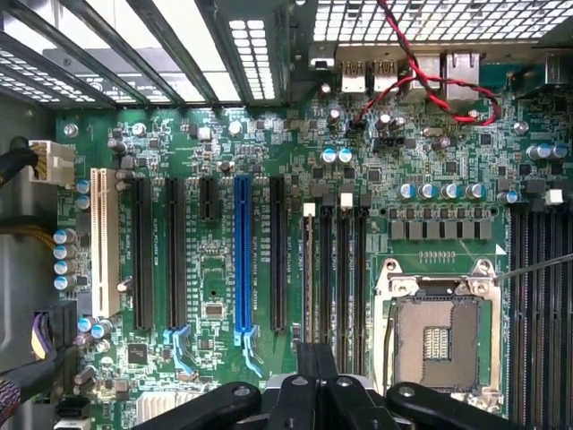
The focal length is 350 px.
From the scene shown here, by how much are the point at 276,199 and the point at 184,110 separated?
7.8 cm

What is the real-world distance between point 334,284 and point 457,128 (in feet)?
0.390

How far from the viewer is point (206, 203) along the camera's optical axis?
0.668 ft

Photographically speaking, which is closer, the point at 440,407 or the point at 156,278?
the point at 440,407

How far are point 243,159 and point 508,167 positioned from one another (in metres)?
0.159

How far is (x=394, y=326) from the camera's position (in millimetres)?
211

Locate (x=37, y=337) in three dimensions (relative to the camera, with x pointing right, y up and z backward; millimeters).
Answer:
(-129, -61, -181)

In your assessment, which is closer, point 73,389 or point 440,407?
point 440,407

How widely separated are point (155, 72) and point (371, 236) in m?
0.145

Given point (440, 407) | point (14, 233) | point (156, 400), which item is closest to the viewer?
point (440, 407)

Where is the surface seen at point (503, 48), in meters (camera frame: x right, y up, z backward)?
(0.111, 0.087, -0.177)

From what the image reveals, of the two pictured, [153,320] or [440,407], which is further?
[153,320]

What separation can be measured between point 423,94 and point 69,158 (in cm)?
20.8

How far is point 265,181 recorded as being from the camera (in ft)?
0.697

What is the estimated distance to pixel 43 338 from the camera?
18.0 cm

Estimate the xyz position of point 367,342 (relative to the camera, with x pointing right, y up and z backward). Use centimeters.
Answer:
(4.9, -7.5, -21.2)

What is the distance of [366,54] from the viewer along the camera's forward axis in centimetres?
18.4

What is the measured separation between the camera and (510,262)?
21.0 centimetres

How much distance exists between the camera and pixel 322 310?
21.1 cm

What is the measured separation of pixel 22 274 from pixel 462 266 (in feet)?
0.834

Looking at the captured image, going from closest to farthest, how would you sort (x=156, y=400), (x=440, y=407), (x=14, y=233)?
(x=440, y=407)
(x=14, y=233)
(x=156, y=400)

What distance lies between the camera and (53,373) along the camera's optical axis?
6.36 inches

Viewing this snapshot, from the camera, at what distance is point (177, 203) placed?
205 mm
